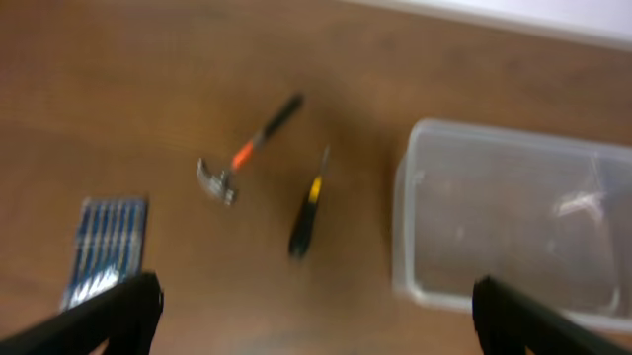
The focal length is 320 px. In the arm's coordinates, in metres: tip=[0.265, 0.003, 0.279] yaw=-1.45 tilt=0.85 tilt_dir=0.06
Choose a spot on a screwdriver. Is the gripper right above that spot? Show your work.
Screwdriver: pixel (303, 225)
Where the gripper would land: (298, 305)
Offset right in the picture ≈ 0.003 m
Offset up in the picture ≈ 0.091 m
Picture right, in the arm's axes = (cos(yaw), sin(yaw)) = (cos(-1.45), sin(-1.45)) = (0.121, -0.993)
Picture up, in the arm's axes = (-sin(yaw), cos(yaw)) = (0.993, 0.121)
Move = offset right × picture right + offset up × picture up = 0.003 × (0.121, -0.993) + 0.091 × (0.993, 0.121) = (0.091, 0.008) m
Goal = tip + move = (0.265, 0.003) + (0.091, 0.008) = (0.356, 0.011) m
Length of the move = √(0.091² + 0.008²) = 0.091 m
Lined up (within 0.02 m)? 0.091 ≥ 0.02, so no
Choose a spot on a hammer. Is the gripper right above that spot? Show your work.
Hammer: pixel (215, 182)
Where the gripper would land: (298, 305)
Offset right in the picture ≈ -0.109 m
Offset up in the picture ≈ 0.143 m
Picture right, in the arm's axes = (cos(yaw), sin(yaw)) = (cos(-1.45), sin(-1.45)) = (0.121, -0.993)
Picture up, in the arm's axes = (-sin(yaw), cos(yaw)) = (0.993, 0.121)
Move = offset right × picture right + offset up × picture up = -0.109 × (0.121, -0.993) + 0.143 × (0.993, 0.121) = (0.129, 0.126) m
Goal = tip + move = (0.265, 0.003) + (0.129, 0.126) = (0.394, 0.129) m
Length of the move = √(0.129² + 0.126²) = 0.180 m
Lined up (within 0.02 m)? 0.180 ≥ 0.02, so no
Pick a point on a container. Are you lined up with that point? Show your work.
Container: pixel (512, 203)
Where the gripper would land: (298, 305)
Offset right in the picture ≈ 0.278 m
Offset up in the picture ≈ 0.128 m
Picture right, in the arm's axes = (cos(yaw), sin(yaw)) = (cos(-1.45), sin(-1.45)) = (0.121, -0.993)
Picture up, in the arm's axes = (-sin(yaw), cos(yaw)) = (0.993, 0.121)
Move = offset right × picture right + offset up × picture up = 0.278 × (0.121, -0.993) + 0.128 × (0.993, 0.121) = (0.161, -0.261) m
Goal = tip + move = (0.265, 0.003) + (0.161, -0.261) = (0.426, -0.258) m
Length of the move = √(0.161² + (-0.261)²) = 0.307 m
Lined up (within 0.02 m)? 0.307 ≥ 0.02, so no
